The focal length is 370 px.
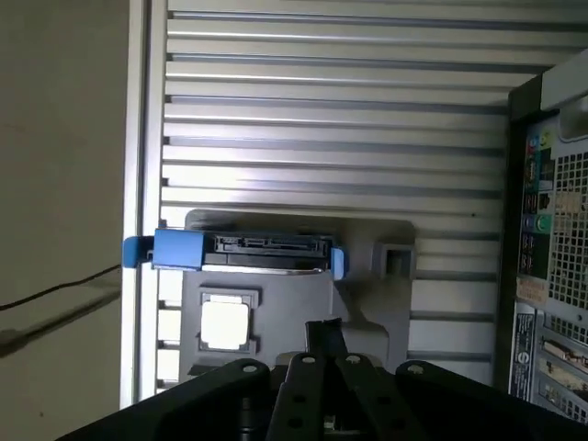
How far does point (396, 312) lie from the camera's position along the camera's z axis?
344 mm

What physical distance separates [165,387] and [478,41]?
45.4cm

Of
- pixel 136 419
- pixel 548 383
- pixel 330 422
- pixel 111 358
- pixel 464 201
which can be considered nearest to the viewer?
pixel 136 419

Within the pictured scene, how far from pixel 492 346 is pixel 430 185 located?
0.167 metres

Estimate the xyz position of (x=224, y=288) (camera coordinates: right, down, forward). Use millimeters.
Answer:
(-65, 59, 341)

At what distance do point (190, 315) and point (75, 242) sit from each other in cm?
103.0

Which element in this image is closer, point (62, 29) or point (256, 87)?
point (256, 87)

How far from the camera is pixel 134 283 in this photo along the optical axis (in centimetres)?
35.2

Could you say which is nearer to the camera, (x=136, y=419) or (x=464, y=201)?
(x=136, y=419)

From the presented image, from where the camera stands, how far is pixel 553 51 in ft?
1.138

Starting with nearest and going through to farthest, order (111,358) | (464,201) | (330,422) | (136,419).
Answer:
(136,419) < (330,422) < (464,201) < (111,358)

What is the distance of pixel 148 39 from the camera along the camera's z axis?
35.6 cm

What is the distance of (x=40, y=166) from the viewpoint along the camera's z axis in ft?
3.887

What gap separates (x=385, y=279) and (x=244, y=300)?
0.134 m

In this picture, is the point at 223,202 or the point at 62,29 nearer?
the point at 223,202

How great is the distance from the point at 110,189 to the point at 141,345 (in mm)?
955

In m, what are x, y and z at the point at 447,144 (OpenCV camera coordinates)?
(0.148, -0.078, 0.347)

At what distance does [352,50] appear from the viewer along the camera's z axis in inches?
13.71

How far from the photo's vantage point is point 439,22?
0.348 m

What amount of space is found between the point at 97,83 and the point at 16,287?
2.365 ft

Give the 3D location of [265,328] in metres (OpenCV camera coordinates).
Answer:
(-0.027, 0.096, 0.340)

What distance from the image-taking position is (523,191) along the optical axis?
328mm

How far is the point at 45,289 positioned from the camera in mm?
1176
